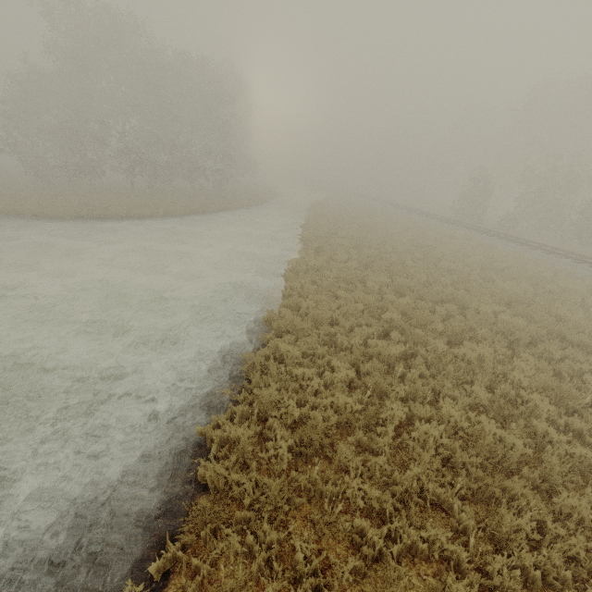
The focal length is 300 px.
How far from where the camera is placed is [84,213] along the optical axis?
2212 centimetres

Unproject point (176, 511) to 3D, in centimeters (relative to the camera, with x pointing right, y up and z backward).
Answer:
(-177, -320, -438)

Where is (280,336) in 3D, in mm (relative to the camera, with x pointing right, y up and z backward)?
(-456, -1202, -8844)

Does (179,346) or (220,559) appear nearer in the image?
(220,559)

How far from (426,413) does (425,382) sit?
130 cm

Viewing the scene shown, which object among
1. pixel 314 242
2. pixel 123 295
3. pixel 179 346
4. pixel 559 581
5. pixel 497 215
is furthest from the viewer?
pixel 497 215

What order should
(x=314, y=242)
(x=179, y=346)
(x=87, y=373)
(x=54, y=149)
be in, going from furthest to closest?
(x=54, y=149)
(x=314, y=242)
(x=179, y=346)
(x=87, y=373)

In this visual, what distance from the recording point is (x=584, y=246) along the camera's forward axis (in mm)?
23844

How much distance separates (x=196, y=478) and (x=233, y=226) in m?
21.3

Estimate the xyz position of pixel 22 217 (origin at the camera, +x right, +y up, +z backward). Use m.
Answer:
(-18.37, 5.25, -19.89)

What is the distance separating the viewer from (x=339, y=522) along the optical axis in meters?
4.25

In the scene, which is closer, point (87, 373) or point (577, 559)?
point (577, 559)

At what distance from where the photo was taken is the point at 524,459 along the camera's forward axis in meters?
5.39

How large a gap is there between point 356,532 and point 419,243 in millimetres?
19259

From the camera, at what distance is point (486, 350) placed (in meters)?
8.59

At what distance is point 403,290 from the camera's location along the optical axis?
11.7 metres

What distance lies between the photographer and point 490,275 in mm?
15648

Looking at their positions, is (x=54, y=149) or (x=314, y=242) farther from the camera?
(x=54, y=149)

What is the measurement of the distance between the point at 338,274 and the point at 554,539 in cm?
1046

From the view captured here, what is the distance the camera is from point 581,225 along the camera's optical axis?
22797mm

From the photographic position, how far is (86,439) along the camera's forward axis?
5547 mm

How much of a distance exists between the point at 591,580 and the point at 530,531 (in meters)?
0.65
